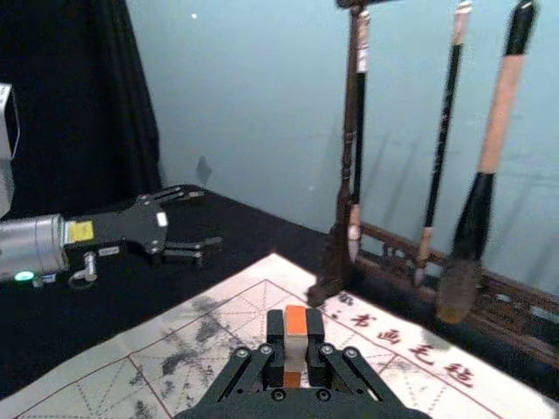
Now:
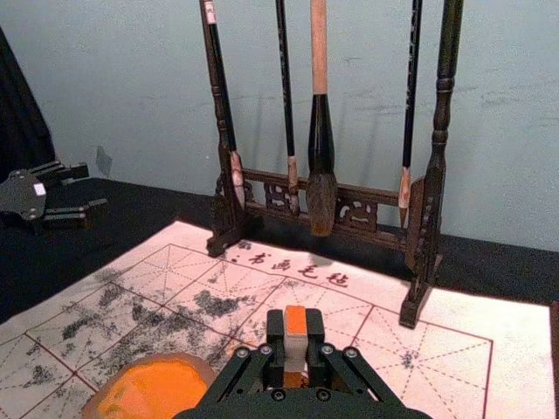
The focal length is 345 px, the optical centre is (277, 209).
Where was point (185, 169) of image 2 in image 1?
[285, 196]
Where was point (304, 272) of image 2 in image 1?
[416, 353]
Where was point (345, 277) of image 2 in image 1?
[468, 372]
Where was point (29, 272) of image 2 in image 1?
[133, 284]
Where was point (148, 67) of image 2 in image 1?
[266, 91]
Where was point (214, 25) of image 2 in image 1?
[364, 74]
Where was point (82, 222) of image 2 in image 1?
[197, 260]
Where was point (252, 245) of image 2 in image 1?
[355, 301]
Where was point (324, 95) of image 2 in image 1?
[492, 175]
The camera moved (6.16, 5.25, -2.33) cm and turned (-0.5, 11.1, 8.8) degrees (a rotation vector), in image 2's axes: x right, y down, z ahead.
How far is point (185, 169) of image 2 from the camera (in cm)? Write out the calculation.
In image 1: (285, 196)
Lens distortion: small
Without the rotation = (285, 196) rotated by (0.5, -11.1, -8.8) degrees = (215, 197)
Shift in x = 215 - 185 = 30 px
Pixels from centre = 215 - 277 = -62 px
Depth = (focal length × move right - pixels from centre × move ahead) / shift = (345 × 6.16 - (-62) × (-2.33)) / 30 = (2125.2 - 144.46) / 30 = 1980.74 / 30 = 66.0 cm
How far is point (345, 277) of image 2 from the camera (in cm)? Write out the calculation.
In image 1: (468, 372)
Lens distortion: small
Without the rotation = (468, 372) rotated by (0.5, -11.1, -8.8) degrees = (408, 331)
Shift in x = 408 - 345 = 63 px
Pixels from centre = 408 - 277 = 131 px
Depth = (focal length × move right - pixels from centre × move ahead) / shift = (345 × 6.16 - 131 × (-2.33)) / 63 = (2125.2 - (-305.23)) / 63 = 2430.43 / 63 = 38.6 cm
